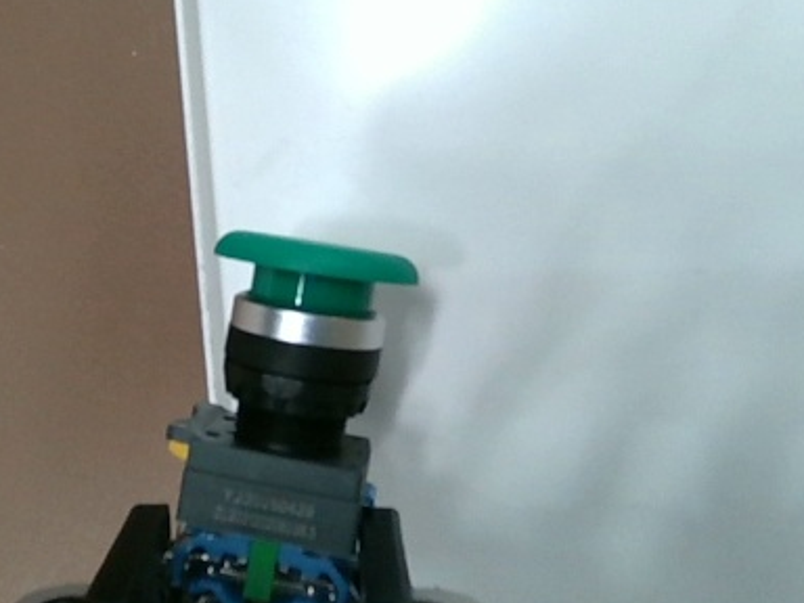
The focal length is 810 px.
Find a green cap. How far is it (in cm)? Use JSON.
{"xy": [308, 277], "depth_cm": 15.0}
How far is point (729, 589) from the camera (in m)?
0.189
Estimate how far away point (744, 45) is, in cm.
16.8
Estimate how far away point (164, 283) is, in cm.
27.9
